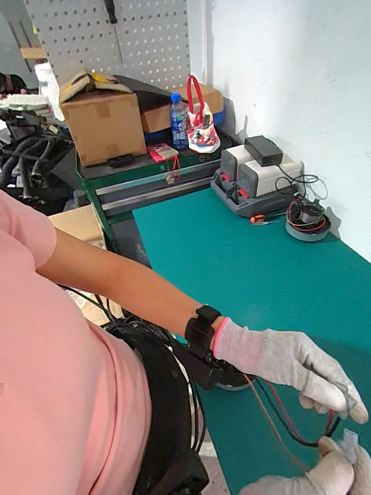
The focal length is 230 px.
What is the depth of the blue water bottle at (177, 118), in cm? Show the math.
Endpoints: (177, 93), (180, 151)
Physical span ≈ 24.1 cm
Apparent span = √((180 - 177)² + (151 - 93)²) = 58 px
Depth = focal length · physical span / apparent span = 230 · 24.1 / 58 = 95.6 cm
